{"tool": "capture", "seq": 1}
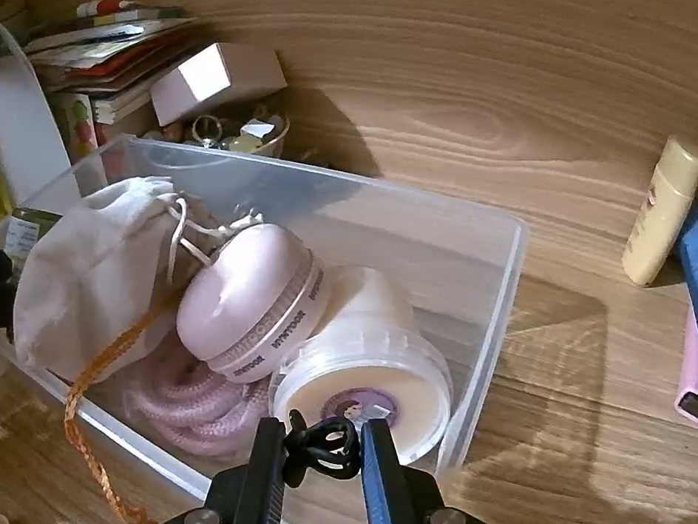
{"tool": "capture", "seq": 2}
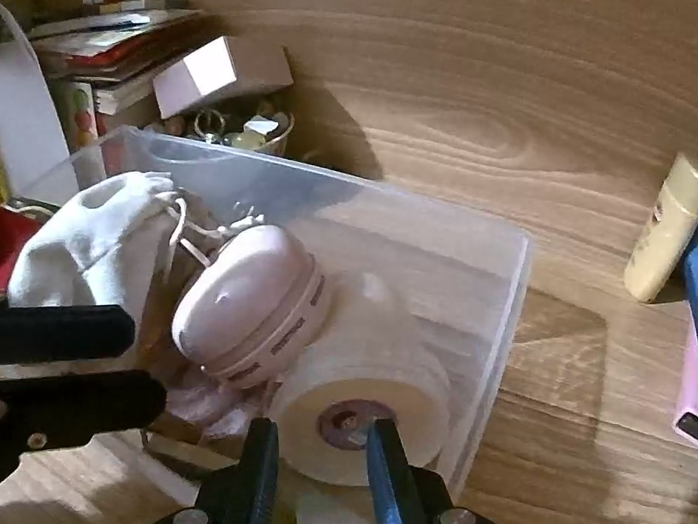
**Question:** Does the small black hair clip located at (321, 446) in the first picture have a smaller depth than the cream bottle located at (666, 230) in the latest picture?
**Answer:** Yes

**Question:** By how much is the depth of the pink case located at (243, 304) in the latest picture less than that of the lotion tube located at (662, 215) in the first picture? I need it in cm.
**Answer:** 6.5 cm

